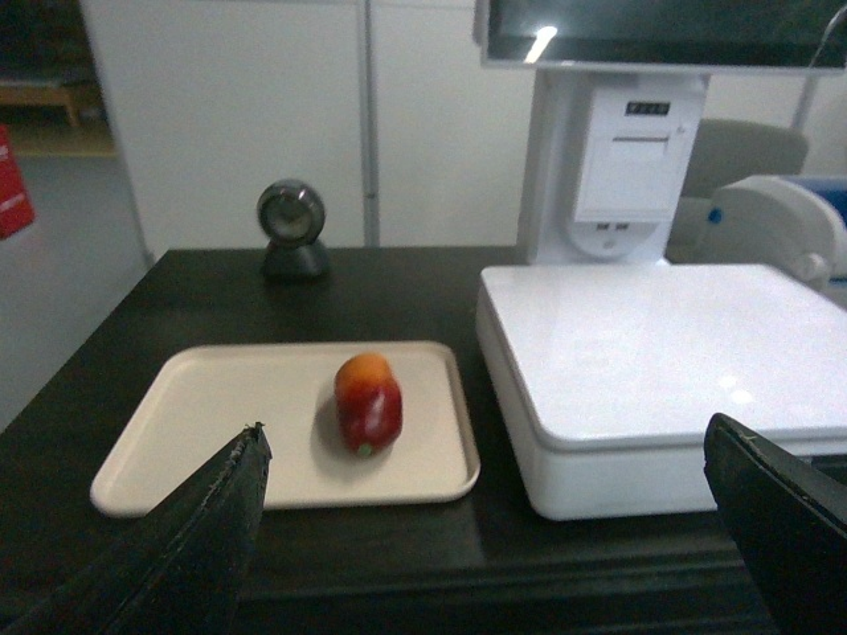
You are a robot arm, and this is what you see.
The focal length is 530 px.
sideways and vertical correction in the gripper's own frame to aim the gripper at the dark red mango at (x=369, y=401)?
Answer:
Left: 2.5 in, down: 8.1 in
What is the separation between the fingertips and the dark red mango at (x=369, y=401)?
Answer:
13.7 in
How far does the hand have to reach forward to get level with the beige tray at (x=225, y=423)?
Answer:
11.9 in
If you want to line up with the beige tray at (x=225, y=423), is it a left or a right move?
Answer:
Left
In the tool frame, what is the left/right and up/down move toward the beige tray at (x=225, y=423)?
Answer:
Left: 8.0 in, down: 10.1 in
